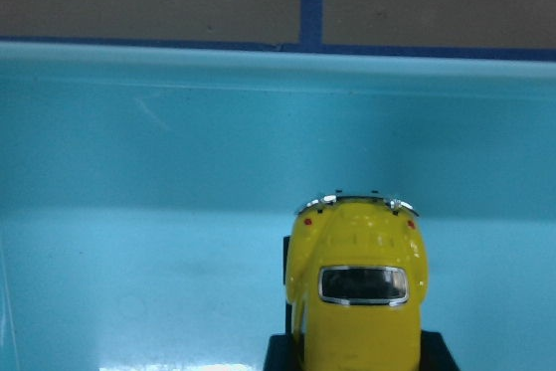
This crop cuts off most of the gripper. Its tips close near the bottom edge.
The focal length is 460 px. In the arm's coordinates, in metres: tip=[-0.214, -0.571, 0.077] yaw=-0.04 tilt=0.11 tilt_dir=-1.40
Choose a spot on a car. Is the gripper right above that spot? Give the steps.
Car: pixel (356, 271)
Where the gripper would land: (355, 363)
Error right in the image ~ -0.002 m
Error up in the image ~ 0.041 m
Image right, in the arm's axes = (cos(yaw), sin(yaw)) = (cos(-0.04), sin(-0.04)) = (0.999, -0.040)
Image up, in the arm's axes = (-sin(yaw), cos(yaw)) = (0.040, 0.999)
Move = error right * image right + error up * image up = -0.002 * (0.999, -0.040) + 0.041 * (0.040, 0.999) = (0.000, 0.041) m
Goal = tip + move = (-0.214, -0.571) + (0.000, 0.041) = (-0.214, -0.530) m
Distance to move = sqrt(0.000**2 + 0.041**2) = 0.041 m
Lined up (within 0.02 m)? 0.041 >= 0.02, so no
